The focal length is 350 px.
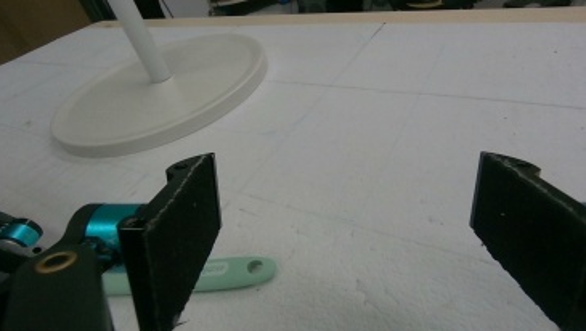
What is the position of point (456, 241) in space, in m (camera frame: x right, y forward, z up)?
(0.073, 0.151, -0.034)

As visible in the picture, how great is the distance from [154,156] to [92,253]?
0.683ft

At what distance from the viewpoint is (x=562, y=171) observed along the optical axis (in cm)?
16.6

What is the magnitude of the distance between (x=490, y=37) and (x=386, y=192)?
198 mm

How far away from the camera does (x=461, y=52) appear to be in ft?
0.91

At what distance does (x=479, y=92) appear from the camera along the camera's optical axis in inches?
9.07

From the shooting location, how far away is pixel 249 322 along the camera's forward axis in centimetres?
14.6

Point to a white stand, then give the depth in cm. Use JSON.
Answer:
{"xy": [162, 89], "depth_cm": 32.5}

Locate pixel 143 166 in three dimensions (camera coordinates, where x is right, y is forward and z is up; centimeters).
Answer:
(-10.7, 25.6, 0.0)

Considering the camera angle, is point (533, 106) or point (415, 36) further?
point (415, 36)

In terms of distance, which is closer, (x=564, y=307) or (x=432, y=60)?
(x=564, y=307)

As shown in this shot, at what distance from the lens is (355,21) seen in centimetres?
38.3

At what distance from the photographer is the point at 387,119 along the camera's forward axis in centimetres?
23.1

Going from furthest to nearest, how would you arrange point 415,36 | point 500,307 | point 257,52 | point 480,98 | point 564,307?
point 257,52 > point 415,36 > point 480,98 > point 500,307 > point 564,307

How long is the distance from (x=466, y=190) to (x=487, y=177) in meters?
0.09

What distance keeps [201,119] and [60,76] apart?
315 millimetres

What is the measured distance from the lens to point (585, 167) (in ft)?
0.54

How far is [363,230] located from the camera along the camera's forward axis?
168 millimetres
